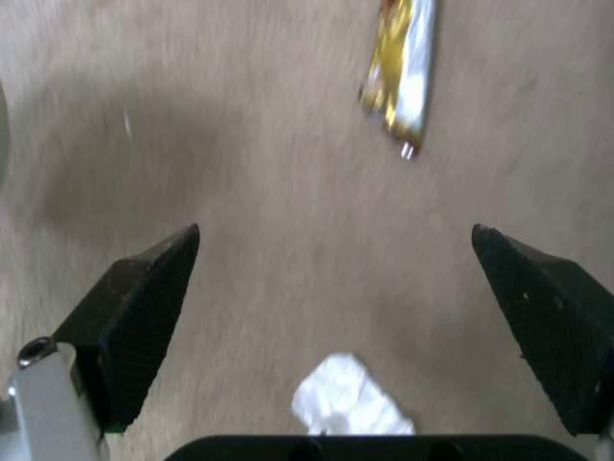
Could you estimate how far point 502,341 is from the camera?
Roughly 26.8cm from the viewpoint.

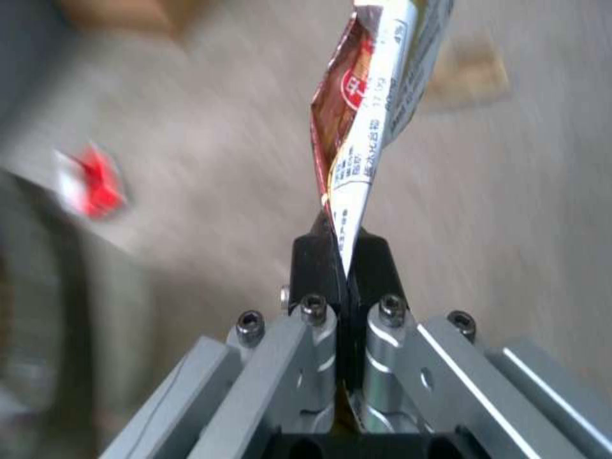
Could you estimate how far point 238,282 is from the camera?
Roughly 53.8cm from the viewpoint.

